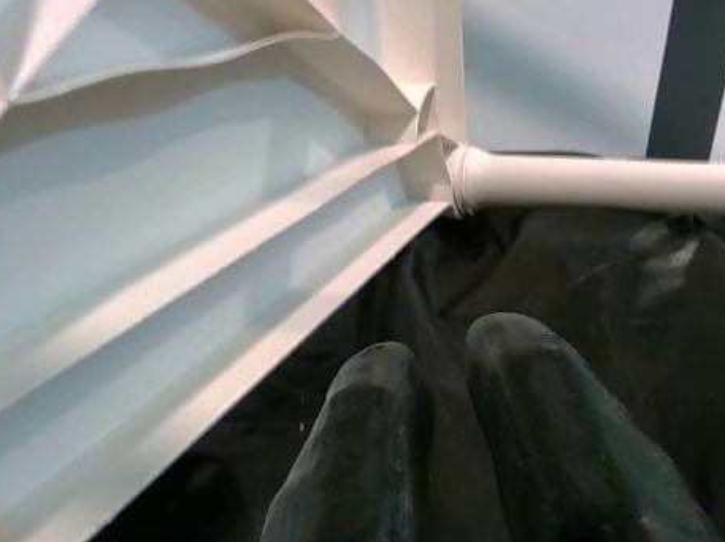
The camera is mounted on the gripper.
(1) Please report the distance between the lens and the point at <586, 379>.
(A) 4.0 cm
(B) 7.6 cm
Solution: B
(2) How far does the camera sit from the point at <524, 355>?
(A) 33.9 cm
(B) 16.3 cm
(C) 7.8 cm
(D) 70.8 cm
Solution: C
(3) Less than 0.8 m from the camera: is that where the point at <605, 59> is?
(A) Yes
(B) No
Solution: A
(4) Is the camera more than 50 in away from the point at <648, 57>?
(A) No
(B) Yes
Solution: A
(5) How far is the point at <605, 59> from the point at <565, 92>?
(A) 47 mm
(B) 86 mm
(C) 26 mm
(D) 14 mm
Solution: A
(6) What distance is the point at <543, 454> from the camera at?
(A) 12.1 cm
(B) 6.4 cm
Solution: B
